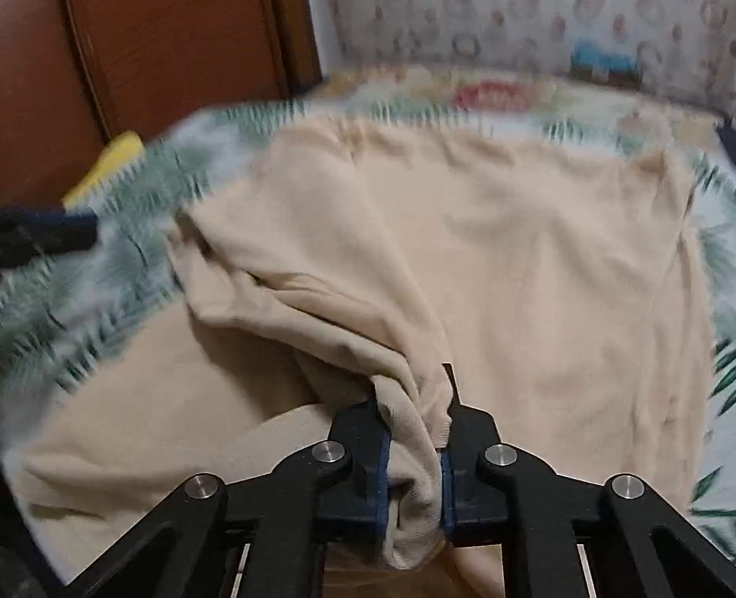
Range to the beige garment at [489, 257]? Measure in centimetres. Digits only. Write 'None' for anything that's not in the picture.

21.2

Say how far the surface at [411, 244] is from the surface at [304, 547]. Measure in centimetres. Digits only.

19.1

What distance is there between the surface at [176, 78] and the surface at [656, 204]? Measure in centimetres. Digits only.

117.3

